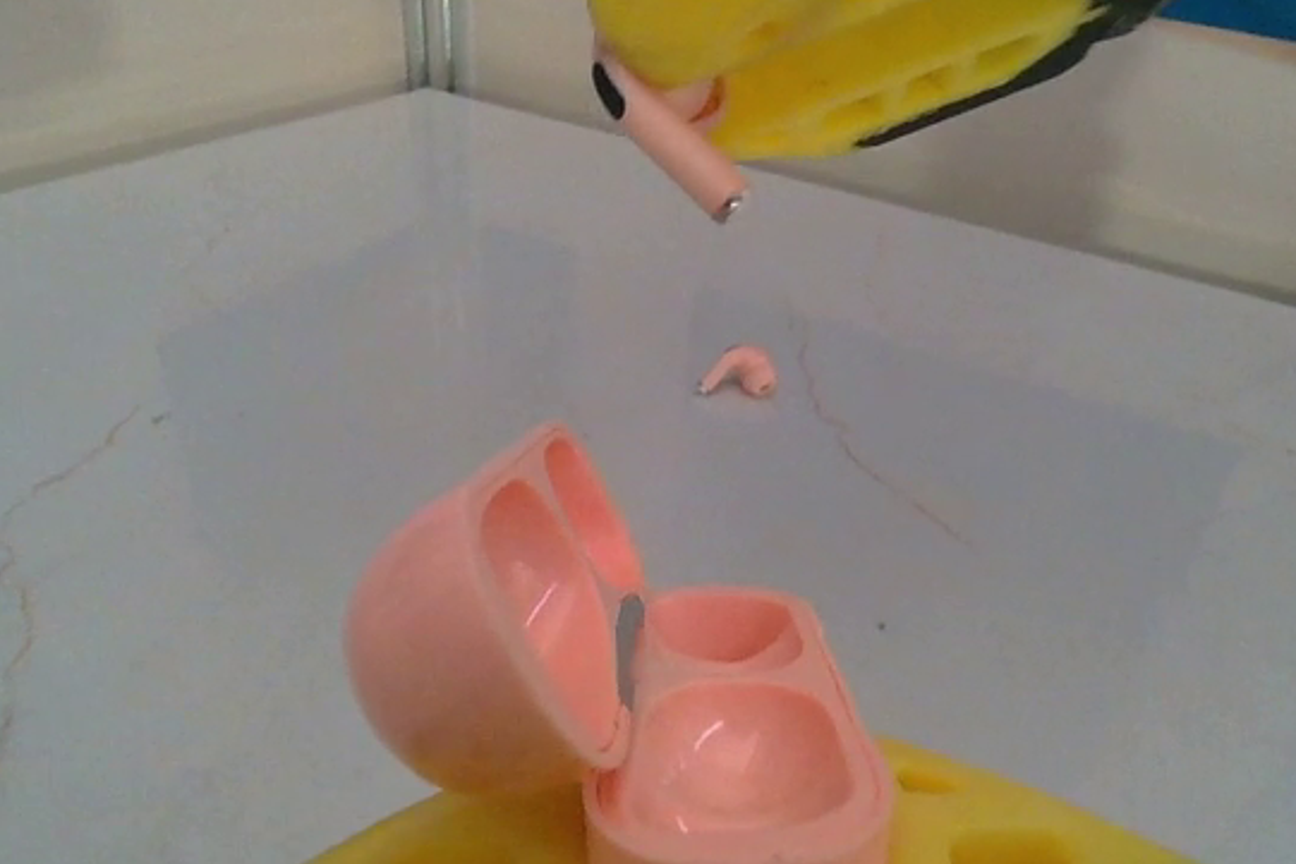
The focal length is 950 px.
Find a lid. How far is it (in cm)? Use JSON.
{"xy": [489, 609], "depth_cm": 5.4}
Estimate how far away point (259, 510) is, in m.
0.283
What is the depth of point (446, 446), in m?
0.322
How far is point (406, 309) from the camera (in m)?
0.402
